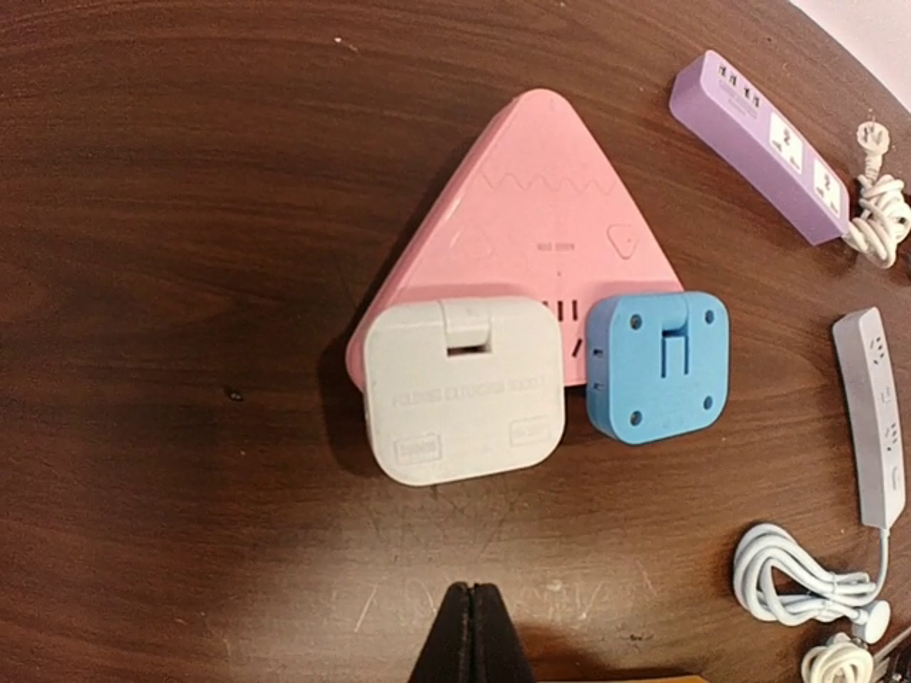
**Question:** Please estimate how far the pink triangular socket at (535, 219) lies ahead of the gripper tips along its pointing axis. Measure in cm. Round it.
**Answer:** ~11 centimeters.

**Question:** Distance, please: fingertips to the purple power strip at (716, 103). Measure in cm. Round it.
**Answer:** ~28 centimeters.

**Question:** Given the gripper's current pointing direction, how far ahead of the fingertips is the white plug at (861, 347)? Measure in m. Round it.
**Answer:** ~0.18 meters.

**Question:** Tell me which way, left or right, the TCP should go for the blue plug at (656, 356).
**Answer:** Right.

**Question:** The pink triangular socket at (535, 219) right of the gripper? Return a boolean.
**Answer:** True

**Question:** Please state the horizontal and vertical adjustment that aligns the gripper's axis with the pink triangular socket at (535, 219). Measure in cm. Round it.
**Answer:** Right 2 centimeters and up 6 centimeters.

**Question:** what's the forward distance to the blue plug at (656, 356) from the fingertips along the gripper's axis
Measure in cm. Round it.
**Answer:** ~9 centimeters.

